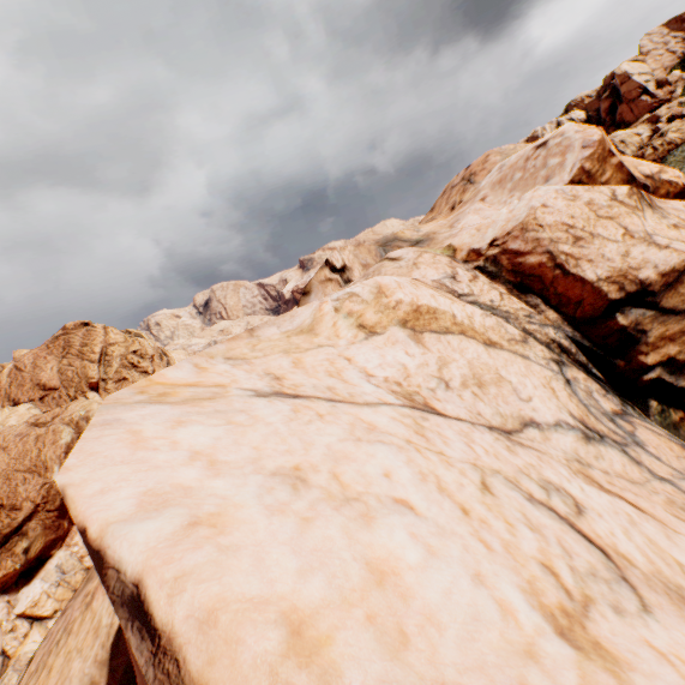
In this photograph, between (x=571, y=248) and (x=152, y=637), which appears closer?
(x=152, y=637)

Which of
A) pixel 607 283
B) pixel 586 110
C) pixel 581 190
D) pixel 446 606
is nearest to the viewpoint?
pixel 446 606

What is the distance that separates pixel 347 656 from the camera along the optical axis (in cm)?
208

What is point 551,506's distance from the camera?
16.2 ft

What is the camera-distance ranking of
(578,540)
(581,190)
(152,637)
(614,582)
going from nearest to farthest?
1. (152,637)
2. (614,582)
3. (578,540)
4. (581,190)

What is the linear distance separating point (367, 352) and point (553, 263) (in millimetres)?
7831

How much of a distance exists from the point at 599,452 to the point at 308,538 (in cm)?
726

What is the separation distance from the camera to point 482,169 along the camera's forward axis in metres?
22.0

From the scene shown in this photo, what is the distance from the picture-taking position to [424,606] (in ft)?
8.58

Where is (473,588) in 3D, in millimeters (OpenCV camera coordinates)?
(984, 1852, 2979)

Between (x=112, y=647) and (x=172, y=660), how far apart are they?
989 cm

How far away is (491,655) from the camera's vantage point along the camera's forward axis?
2474 mm

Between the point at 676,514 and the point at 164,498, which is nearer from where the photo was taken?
the point at 164,498

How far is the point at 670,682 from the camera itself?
287cm

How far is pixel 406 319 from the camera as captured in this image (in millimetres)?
9068

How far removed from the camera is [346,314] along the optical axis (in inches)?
343

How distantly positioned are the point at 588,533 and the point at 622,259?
10057 mm

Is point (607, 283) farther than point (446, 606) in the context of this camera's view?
Yes

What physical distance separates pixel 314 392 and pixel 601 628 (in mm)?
3932

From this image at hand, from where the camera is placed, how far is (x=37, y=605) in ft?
142

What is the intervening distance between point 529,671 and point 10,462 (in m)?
57.3

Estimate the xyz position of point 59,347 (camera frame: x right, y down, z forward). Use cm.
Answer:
(-4290, 67, 5728)

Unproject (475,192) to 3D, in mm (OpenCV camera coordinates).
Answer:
(7269, -8228, 20913)
